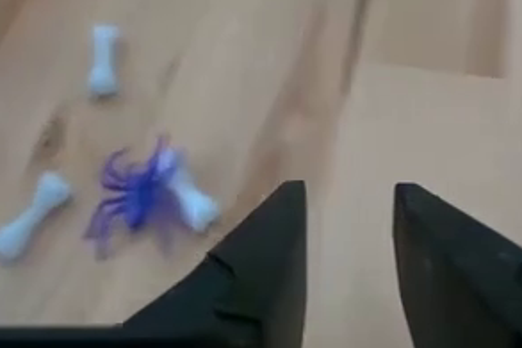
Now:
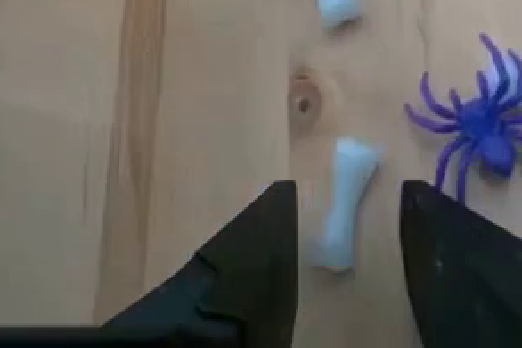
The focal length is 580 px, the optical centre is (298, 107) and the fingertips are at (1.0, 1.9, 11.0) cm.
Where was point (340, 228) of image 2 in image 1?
[20, 231]
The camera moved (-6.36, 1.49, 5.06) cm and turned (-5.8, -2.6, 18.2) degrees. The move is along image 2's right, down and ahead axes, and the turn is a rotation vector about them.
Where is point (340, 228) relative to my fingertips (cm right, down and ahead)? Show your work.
Match in image 1: (20, 231)
Lens distortion: small
With the camera's turn undone = (20, 231) rotated by (5.8, 2.6, -18.2) degrees = (98, 243)
Shift in x = 98 − 340 = -242 px
Pixels from centre = 98 − 298 = -200 px
Depth = (focal length × move right − pixels from centre × move ahead) / shift = (580 × (-6.36) − (-200) × 5.06) / (-242) = (-3688.8 − (-1012)) / (-242) = -2676.8 / (-242) = 11.1 cm
Right of the camera = (x − centre x) × depth / focal length = (340 − 298) × 11.1 / 580 = 0.8 cm
Down from the camera = (y − centre y) × depth / focal length = (228 − 107) × 11.1 / 580 = 2.3 cm
From the fingertips = (right, down, depth) − fingertips = (0.8, 2.3, 11.1) − (1.0, 1.9, 11.0) = (-0.2, 0.4, 0.1) cm
If I closed now, would that point be between the fingertips? yes
